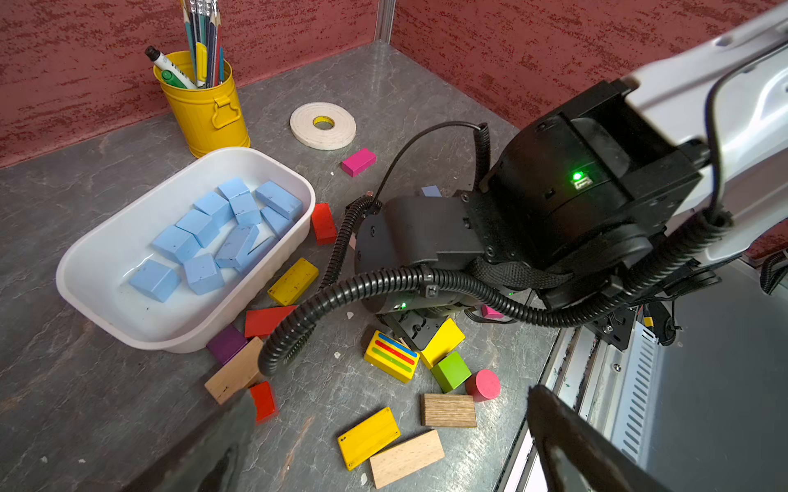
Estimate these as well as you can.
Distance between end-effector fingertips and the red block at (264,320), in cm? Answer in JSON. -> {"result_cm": 27}
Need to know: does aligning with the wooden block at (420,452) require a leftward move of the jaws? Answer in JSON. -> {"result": false}
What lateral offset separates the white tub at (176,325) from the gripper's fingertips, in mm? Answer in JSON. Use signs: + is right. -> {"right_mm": -242}
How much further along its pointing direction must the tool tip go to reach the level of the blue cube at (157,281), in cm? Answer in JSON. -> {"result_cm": 19}
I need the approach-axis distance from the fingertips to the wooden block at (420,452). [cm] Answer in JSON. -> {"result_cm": 10}
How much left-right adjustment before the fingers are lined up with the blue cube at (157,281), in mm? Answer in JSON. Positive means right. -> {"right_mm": -258}
